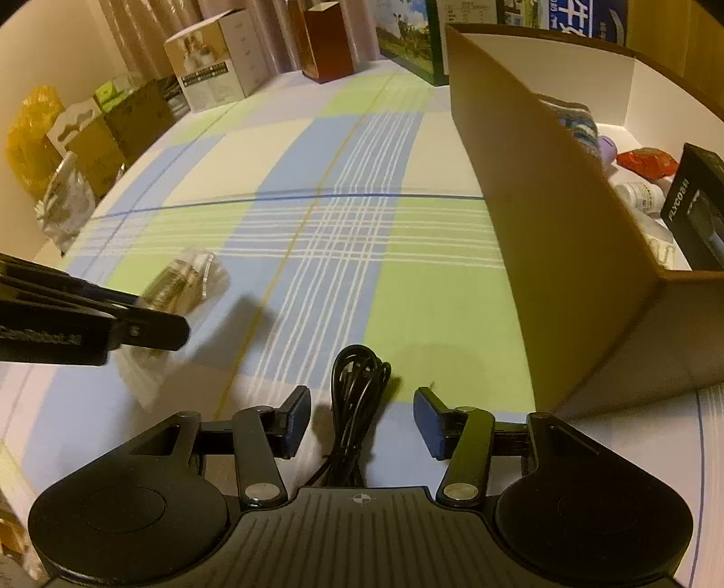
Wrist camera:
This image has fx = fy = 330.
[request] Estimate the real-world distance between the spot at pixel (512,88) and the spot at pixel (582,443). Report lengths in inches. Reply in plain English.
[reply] Taking depth into account, the spot at pixel (512,88) and the spot at pixel (582,443) are 6 inches apart.
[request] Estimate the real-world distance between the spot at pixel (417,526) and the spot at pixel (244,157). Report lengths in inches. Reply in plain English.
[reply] Taking depth into account, the spot at pixel (417,526) and the spot at pixel (244,157) are 17 inches apart.
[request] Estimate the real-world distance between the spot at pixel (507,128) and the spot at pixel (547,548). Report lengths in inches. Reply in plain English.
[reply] Taking depth into account, the spot at pixel (507,128) and the spot at pixel (547,548) are 7 inches apart.
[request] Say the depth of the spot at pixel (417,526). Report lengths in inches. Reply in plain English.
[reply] The spot at pixel (417,526) is at a depth of 2 inches.
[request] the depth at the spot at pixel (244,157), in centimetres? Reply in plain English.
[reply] The spot at pixel (244,157) appears at a camera distance of 37 centimetres.
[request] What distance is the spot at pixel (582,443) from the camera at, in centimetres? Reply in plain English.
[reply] The estimated depth of the spot at pixel (582,443) from the camera is 7 centimetres.
